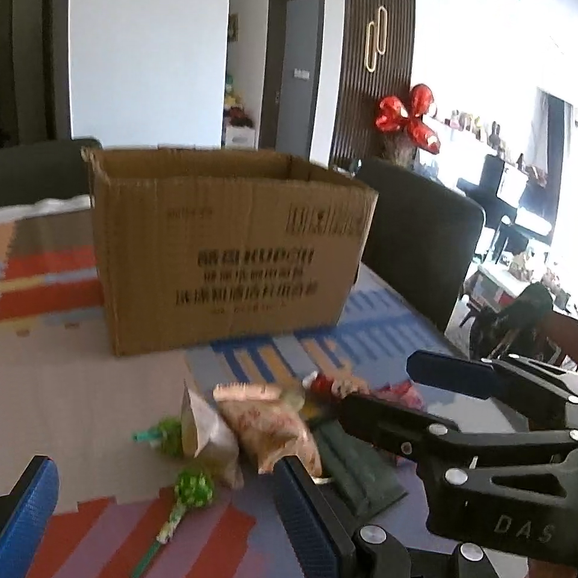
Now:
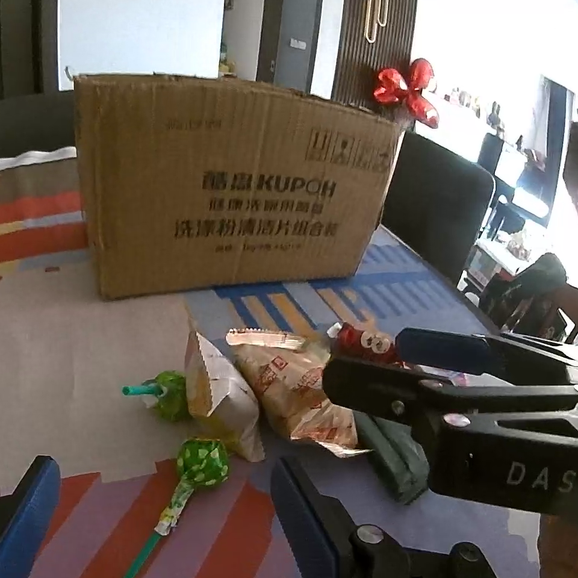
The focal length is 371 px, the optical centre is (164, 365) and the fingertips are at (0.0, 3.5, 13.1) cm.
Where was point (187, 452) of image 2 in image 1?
[181, 481]
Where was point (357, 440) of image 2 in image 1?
[321, 471]
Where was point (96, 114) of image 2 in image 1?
[108, 207]
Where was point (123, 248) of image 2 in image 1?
[132, 315]
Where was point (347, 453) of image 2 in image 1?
[316, 481]
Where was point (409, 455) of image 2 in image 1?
[366, 483]
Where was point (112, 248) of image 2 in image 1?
[124, 316]
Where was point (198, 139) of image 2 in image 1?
[194, 224]
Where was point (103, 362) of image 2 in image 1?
[116, 411]
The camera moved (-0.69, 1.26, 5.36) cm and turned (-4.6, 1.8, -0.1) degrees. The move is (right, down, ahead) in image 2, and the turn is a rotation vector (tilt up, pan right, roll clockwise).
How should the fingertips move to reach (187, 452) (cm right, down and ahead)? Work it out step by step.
Match in image 1: (181, 481)
Lens distortion: small
With the camera's turn undone = (181, 481) rotated by (4.6, -1.8, 0.1) degrees = (169, 449)
Disparity in x = 169 - 187 = -18 px
Pixels from centre = 169 - 164 = 5 px
Depth = (focal length * move right - pixels from centre * move ahead) / disparity = (371 * (-0.69) - 5 * 5.36) / (-18) = (-255.99 - 26.8) / (-18) = -282.79 / (-18) = 15.7 cm
Right of the camera = (x - centre x) * depth / focal length = (187 - 164) * 15.7 / 371 = 1.0 cm
Down from the camera = (y - centre y) * depth / focal length = (452 - 365) * 15.7 / 371 = 3.7 cm
Offset = (right, down, depth) - fingertips = (1.0, 3.7, 15.7) - (0.0, 3.5, 13.1) = (1.0, 0.2, 2.6) cm
Is that point where the fingertips would close? no
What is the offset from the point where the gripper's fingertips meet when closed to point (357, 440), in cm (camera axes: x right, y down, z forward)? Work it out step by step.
Match in image 1: (321, 471)
Lens distortion: large, but it has little effect on this depth
With the camera's turn undone = (321, 471) rotated by (4.6, -1.8, 0.1) degrees = (304, 439)
Disparity in x = 304 - 357 = -53 px
Pixels from centre = 304 - 164 = 140 px
Depth = (focal length * move right - pixels from centre * move ahead) / disparity = (371 * (-0.69) - 140 * 5.36) / (-53) = (-255.99 - 750.4) / (-53) = -1006.39 / (-53) = 19.0 cm
Right of the camera ~ 11.0 cm
Down from the camera ~ 4.3 cm
Offset = (right, down, depth) - fingertips = (11.0, 4.3, 19.0) - (0.0, 3.5, 13.1) = (11.0, 0.8, 5.9) cm
Is that point where the fingertips would close? no
